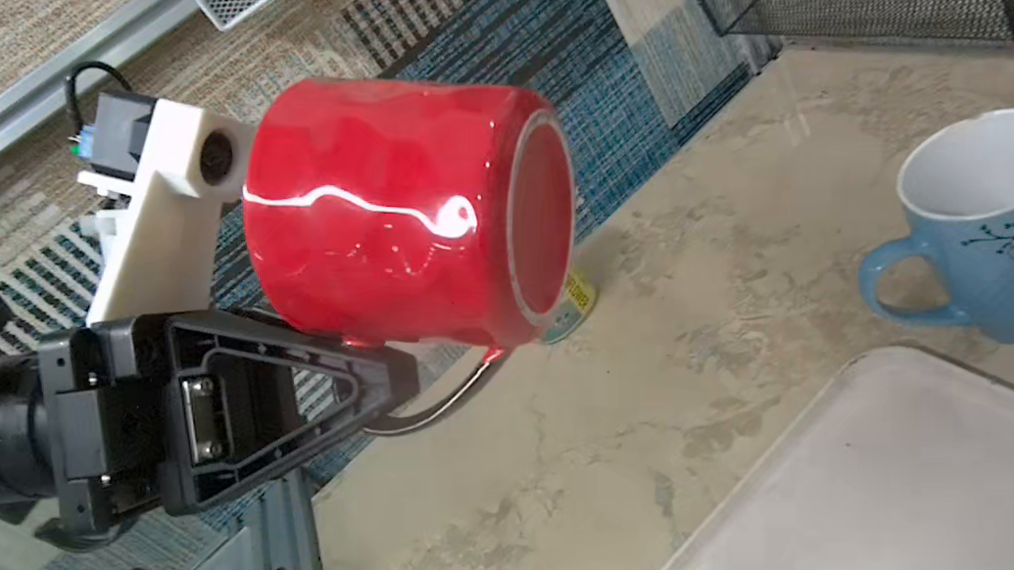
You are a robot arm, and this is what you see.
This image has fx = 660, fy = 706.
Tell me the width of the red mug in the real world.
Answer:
10.9 cm
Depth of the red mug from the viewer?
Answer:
20.5 cm
